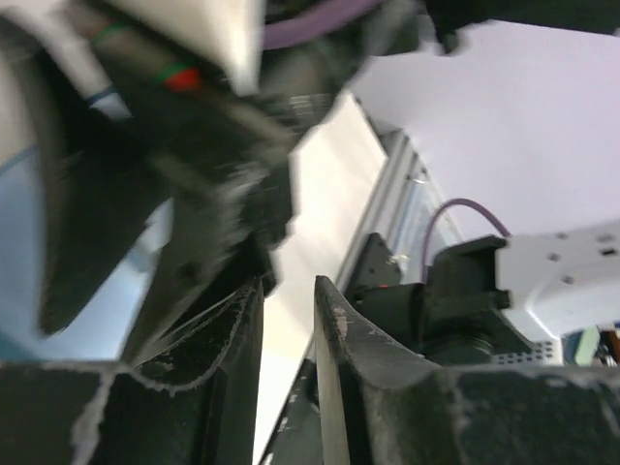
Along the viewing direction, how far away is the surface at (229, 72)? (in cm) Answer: 9.9 cm
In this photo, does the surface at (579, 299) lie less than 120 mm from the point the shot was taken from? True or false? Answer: false
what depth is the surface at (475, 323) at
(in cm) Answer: 29.8 cm
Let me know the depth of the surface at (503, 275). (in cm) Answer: 29.2 cm
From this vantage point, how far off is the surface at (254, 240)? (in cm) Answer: 13.2 cm
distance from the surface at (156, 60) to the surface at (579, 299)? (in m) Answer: 0.270 m
